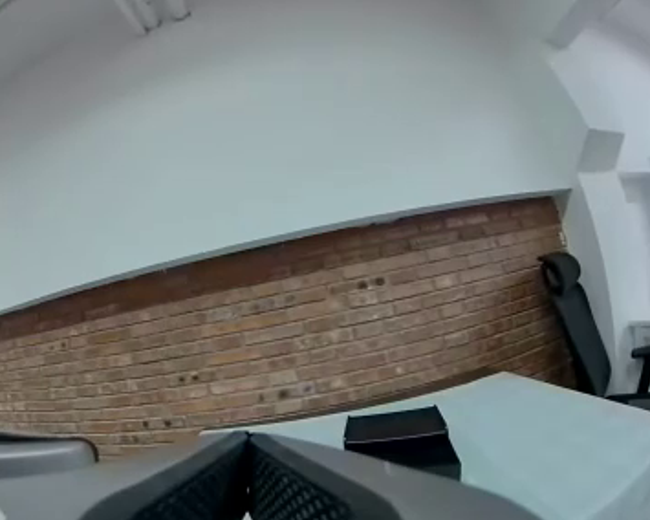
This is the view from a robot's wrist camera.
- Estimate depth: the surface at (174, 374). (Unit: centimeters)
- Estimated at 91.9 centimeters.
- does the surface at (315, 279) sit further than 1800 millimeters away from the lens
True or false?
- False.
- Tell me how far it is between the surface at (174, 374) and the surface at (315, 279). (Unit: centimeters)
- About 68.2 centimeters.
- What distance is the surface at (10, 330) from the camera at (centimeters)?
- 81.8 centimeters from the camera.
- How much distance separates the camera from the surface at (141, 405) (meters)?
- Around 0.870 meters.
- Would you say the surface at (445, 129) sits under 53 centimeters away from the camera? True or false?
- False.
